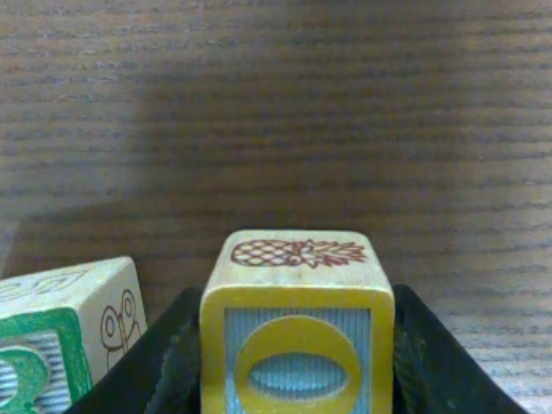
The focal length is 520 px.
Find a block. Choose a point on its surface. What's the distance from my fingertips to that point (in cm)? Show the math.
Where the fingertips would meet: pixel (281, 318), depth ≈ 9.5 cm
Block: pixel (295, 320), depth ≈ 7.8 cm
Ahead = object depth - fingertip depth = 7.8 - 9.5 = -1.7 cm
Right of the fingertips ≈ 0.2 cm
Down from the fingertips ≈ -0.6 cm
Straight-line distance = √(ahead² + right² + down²) = √((-1.7)² + 0.2² + (-0.6)²) = 1.8 cm
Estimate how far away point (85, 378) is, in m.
0.081
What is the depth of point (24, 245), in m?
0.110
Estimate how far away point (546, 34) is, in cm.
10.9
